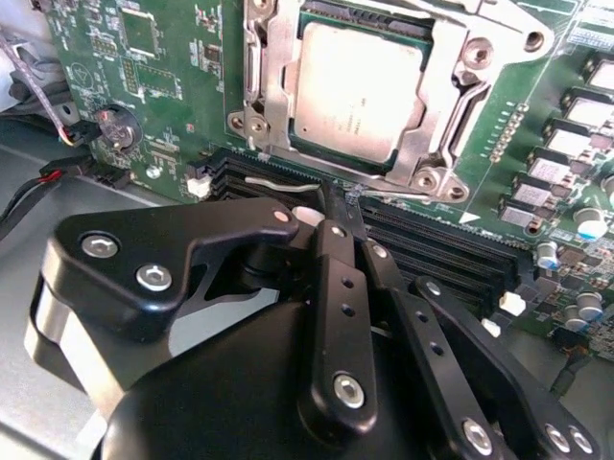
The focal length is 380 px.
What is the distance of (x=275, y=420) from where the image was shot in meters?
0.061

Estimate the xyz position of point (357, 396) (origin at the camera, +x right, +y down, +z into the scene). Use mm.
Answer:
(9, 28, 63)

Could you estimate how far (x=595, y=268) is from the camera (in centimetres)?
14.5

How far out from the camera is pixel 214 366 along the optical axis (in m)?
0.065

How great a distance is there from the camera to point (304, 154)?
6.05 inches

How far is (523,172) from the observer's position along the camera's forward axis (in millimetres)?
131

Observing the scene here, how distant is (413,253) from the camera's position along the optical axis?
0.564ft

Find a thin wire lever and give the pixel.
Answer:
(284, 187)

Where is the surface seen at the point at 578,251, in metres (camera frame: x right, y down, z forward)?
(0.103, 0.009, 0.141)

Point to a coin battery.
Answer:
(120, 126)

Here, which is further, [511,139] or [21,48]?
[21,48]

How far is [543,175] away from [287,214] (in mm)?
84

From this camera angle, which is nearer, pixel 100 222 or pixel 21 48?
pixel 100 222

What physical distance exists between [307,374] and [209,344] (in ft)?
0.061

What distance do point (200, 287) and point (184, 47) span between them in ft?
0.337

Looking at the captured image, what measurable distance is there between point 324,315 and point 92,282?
4.4cm

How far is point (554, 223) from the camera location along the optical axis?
139mm

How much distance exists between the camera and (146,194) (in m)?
0.217

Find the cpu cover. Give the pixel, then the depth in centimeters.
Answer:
(279,86), 13.6 centimeters

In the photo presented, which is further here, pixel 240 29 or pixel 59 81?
pixel 59 81
